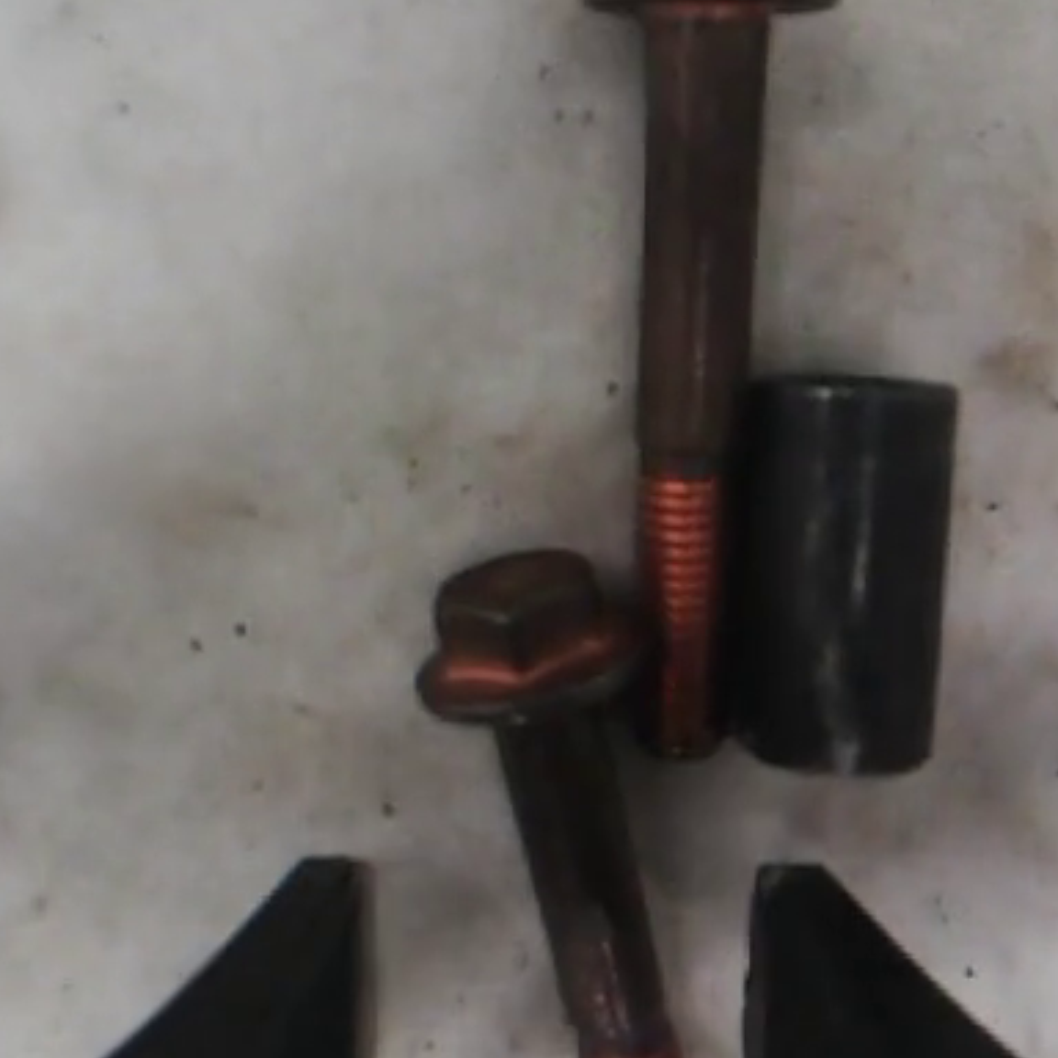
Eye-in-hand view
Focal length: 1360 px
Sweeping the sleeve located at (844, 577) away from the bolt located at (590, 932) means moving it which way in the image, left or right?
right
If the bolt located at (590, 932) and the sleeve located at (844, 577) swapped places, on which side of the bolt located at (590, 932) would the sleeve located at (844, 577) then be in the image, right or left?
left
